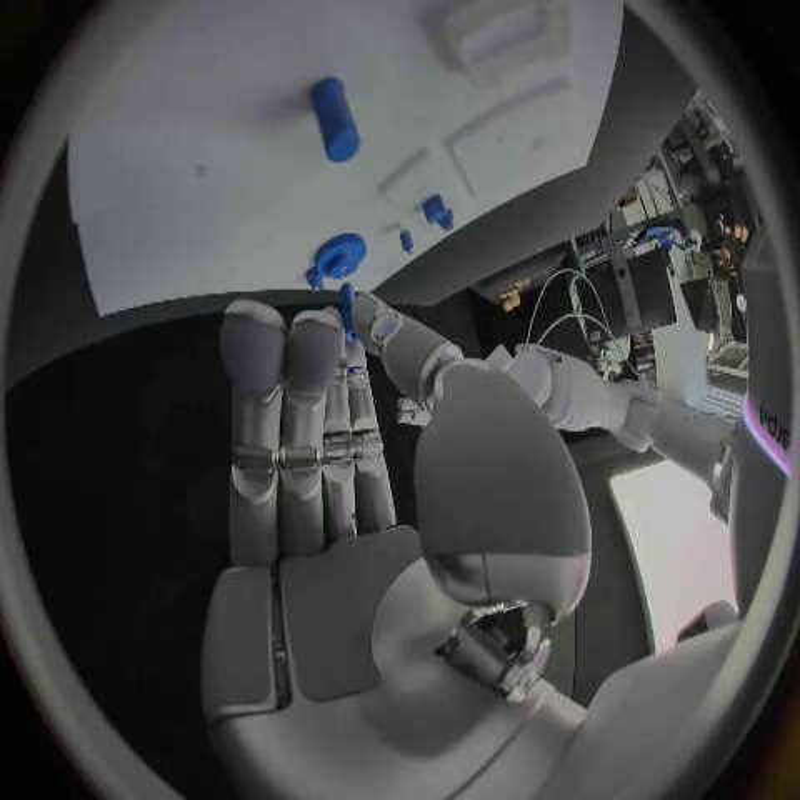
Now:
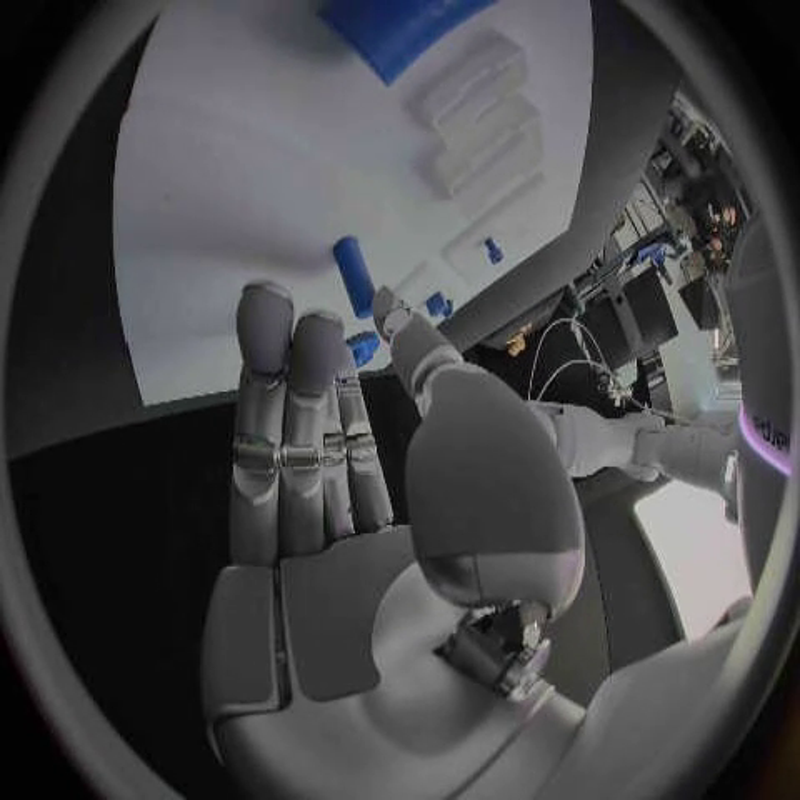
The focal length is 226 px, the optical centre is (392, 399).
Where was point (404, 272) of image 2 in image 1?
[399, 157]
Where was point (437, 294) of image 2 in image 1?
[436, 196]
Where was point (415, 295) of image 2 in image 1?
[411, 193]
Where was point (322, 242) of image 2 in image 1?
[302, 92]
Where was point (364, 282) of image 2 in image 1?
[348, 122]
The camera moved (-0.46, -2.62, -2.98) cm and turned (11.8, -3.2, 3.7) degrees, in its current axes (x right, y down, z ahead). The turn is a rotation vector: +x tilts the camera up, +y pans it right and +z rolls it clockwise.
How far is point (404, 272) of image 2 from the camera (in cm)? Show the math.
Match in image 1: (399, 157)
Lens distortion: too large to triangulate
Estimated depth: about 19.3 cm
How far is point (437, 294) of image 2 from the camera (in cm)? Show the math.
Match in image 1: (436, 196)
Lens distortion: too large to triangulate
Estimated depth: about 24.1 cm
